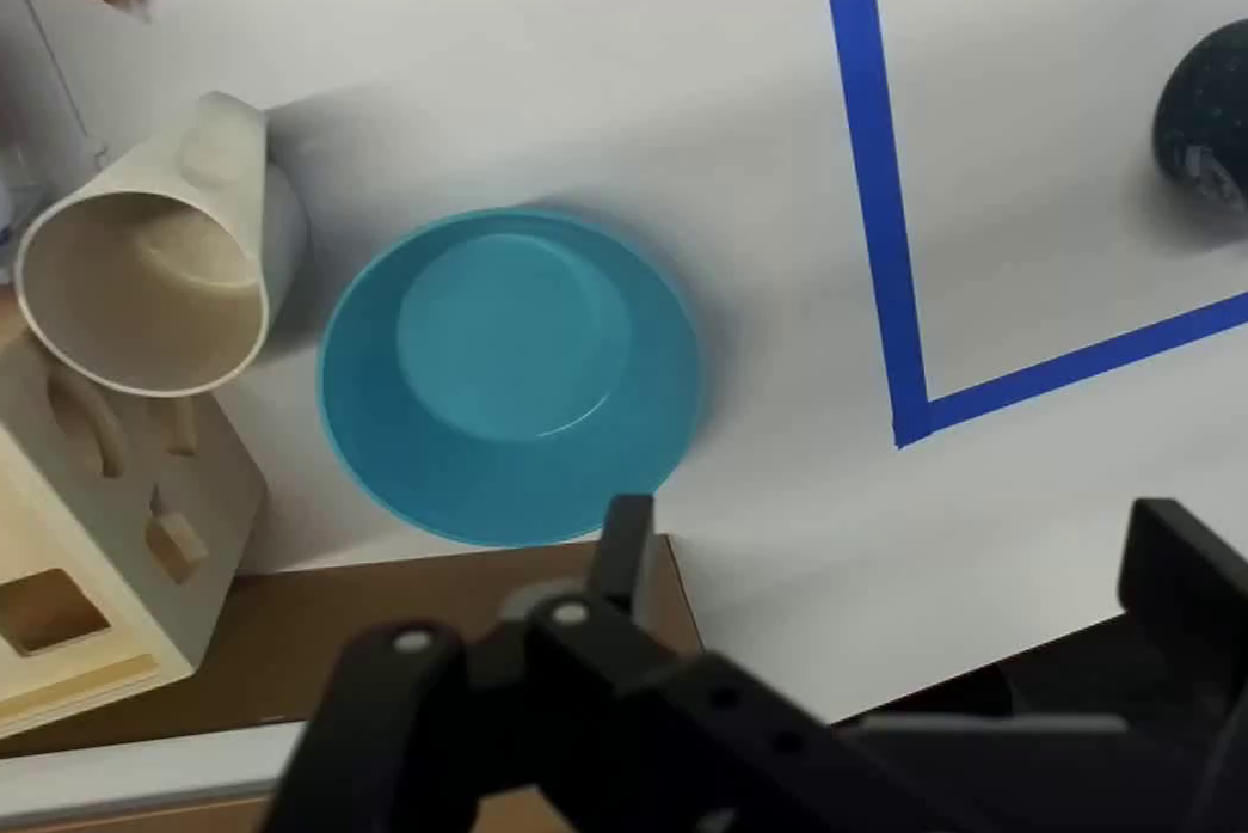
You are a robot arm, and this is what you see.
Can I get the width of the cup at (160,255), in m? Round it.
0.11

